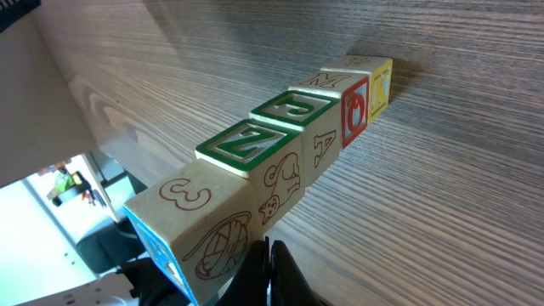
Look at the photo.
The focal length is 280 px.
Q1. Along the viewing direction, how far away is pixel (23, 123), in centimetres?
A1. I'd estimate 65 centimetres.

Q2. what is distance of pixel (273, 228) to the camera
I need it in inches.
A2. It's 13 inches away.

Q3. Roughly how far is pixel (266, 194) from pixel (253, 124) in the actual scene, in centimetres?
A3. Around 3 centimetres.

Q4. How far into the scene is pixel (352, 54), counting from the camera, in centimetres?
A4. Estimated at 17 centimetres.

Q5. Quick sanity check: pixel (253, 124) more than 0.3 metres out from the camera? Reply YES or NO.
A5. NO

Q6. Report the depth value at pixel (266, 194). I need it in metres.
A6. About 0.10 metres from the camera.

